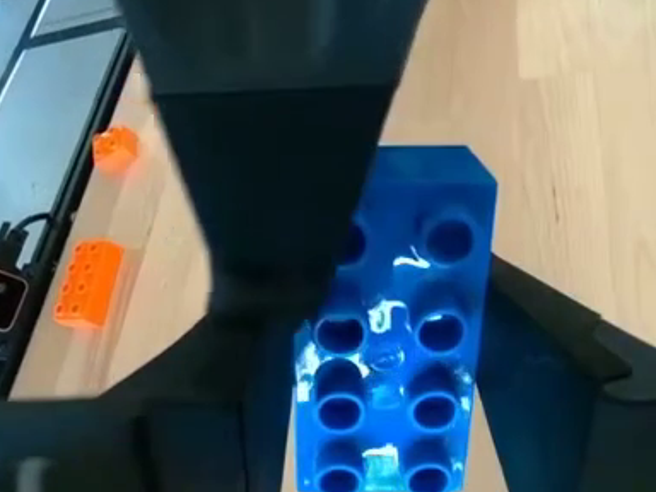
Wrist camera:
The range from the camera to the blue block at (393, 335) is 9.1 cm.
